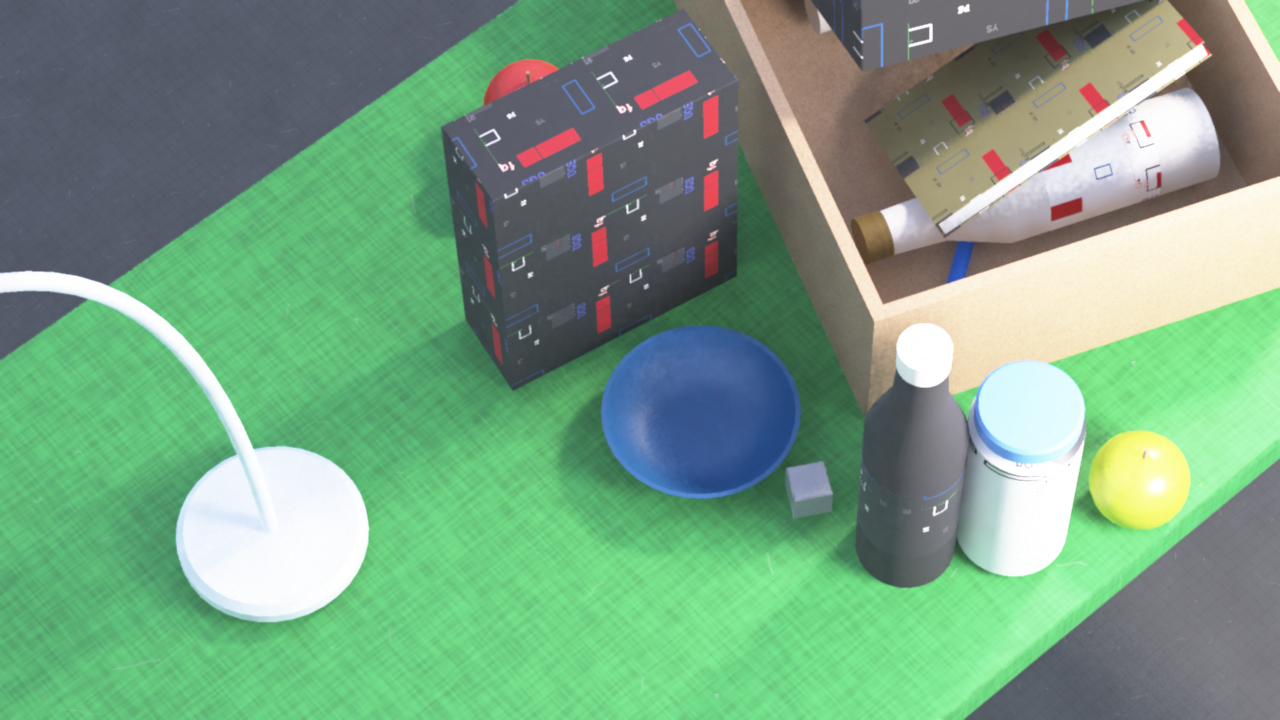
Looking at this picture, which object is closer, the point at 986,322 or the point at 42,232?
the point at 986,322

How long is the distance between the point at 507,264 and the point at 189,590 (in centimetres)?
28.0

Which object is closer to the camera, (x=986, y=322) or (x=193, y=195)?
(x=986, y=322)

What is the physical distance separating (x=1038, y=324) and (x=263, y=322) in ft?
1.590

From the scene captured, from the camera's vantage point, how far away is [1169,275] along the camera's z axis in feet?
6.641

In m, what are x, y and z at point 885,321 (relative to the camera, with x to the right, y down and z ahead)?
(0.144, -0.023, 1.947)

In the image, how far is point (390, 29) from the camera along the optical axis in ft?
9.753

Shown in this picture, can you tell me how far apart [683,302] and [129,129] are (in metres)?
0.974

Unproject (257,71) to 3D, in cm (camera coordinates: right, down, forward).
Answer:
(-34.0, -25.6, 295.2)

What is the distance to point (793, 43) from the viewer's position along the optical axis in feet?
7.183

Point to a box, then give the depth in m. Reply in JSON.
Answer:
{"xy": [595, 197], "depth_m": 1.934}

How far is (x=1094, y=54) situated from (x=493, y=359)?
0.418m

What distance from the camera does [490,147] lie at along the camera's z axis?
1.897m

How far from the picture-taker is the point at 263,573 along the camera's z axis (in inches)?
78.02

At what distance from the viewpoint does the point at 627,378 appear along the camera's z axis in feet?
6.702

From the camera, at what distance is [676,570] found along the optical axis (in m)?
1.997

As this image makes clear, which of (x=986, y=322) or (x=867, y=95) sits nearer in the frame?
(x=986, y=322)

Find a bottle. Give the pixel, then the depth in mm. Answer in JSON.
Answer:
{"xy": [1073, 184], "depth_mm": 2062}

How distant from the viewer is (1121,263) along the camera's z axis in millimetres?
1990
